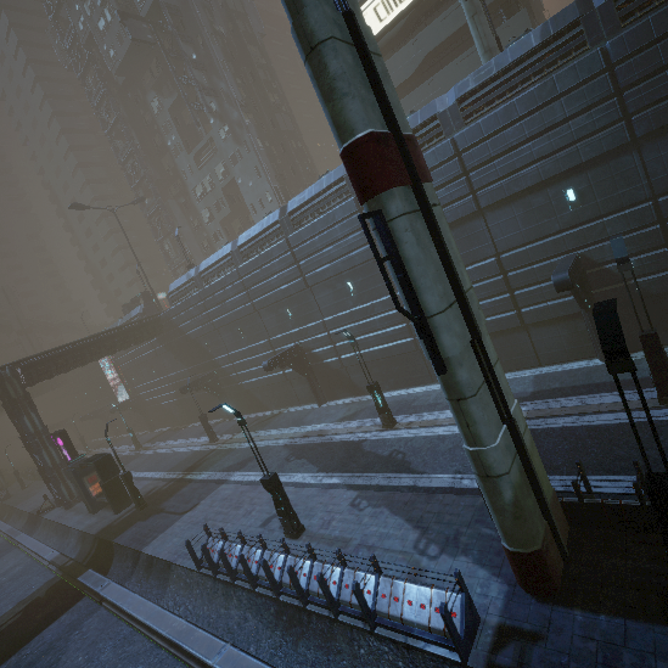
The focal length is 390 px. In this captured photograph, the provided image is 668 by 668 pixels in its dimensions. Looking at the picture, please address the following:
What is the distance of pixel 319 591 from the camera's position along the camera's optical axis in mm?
10878

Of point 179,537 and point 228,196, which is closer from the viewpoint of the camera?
point 179,537

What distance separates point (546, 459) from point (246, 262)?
23038 millimetres

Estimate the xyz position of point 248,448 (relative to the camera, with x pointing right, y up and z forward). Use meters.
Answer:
(-5.79, -7.71, 26.48)

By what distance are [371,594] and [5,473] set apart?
84.2 metres

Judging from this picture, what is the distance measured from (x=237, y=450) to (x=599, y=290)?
2298 cm

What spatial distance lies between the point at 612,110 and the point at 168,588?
25.5 m

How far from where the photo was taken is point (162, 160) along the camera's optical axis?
5227 cm

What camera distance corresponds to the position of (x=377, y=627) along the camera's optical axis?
9.46 m

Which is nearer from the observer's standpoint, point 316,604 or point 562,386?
point 316,604

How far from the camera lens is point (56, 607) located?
19.1 metres

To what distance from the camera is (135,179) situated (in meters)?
54.6

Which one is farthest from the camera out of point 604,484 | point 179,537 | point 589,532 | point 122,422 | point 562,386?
point 122,422

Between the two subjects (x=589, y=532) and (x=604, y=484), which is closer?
(x=589, y=532)

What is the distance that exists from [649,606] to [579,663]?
1.78 meters

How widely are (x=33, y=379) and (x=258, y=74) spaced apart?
134 ft

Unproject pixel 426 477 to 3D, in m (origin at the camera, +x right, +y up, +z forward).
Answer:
(3.41, -5.30, 14.56)

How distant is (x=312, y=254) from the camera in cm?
2529

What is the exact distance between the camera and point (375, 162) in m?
7.19

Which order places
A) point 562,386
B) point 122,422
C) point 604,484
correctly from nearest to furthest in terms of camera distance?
point 604,484, point 562,386, point 122,422

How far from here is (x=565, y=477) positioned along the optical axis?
1161 centimetres

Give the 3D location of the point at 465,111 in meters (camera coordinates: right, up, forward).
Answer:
(5.99, 10.19, 17.62)

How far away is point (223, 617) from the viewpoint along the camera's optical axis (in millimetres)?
13206
